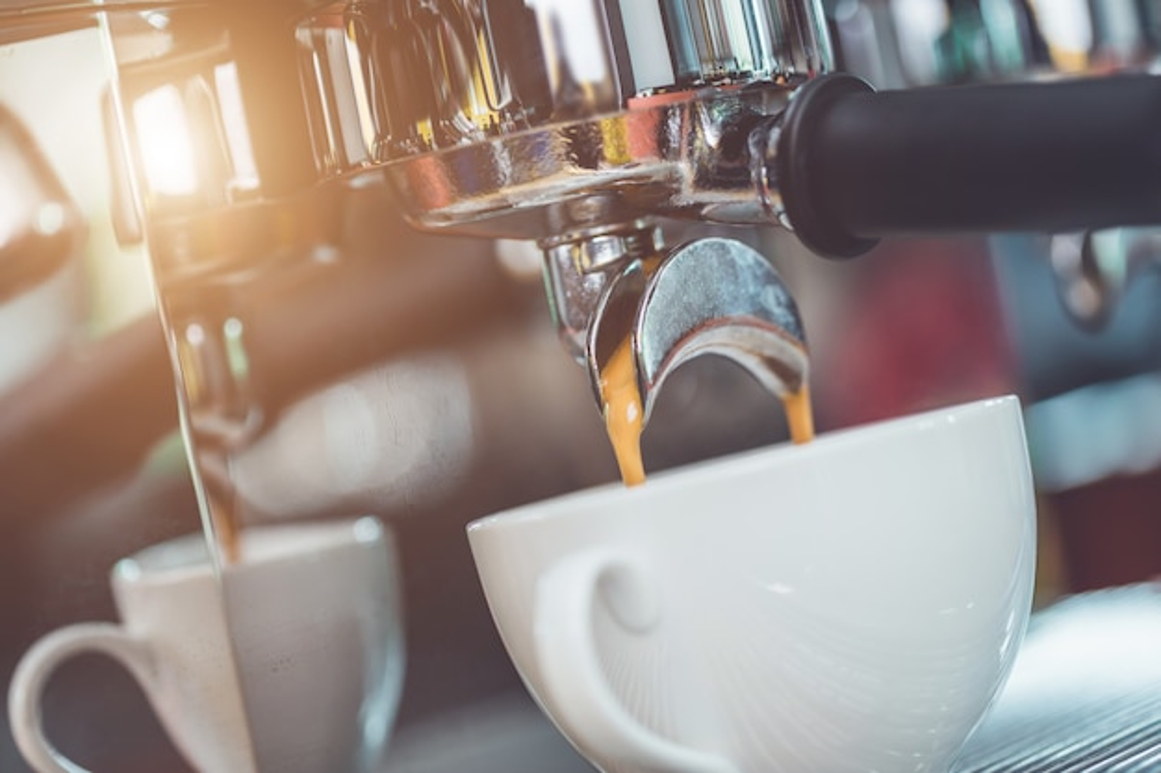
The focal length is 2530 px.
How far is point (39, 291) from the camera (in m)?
0.46
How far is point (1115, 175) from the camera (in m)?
0.38
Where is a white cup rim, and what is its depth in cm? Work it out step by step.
Pixel: (750, 462)
Edges: (468, 529), (1017, 399)
Span in the image = √((1017 - 468)² + (529 - 399)²) = 564 px
True span ≈ 9.4 cm
Depth = focal length · true span / span in the image = 2530 · 9.4 / 564 = 42.2 cm
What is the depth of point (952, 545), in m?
0.42
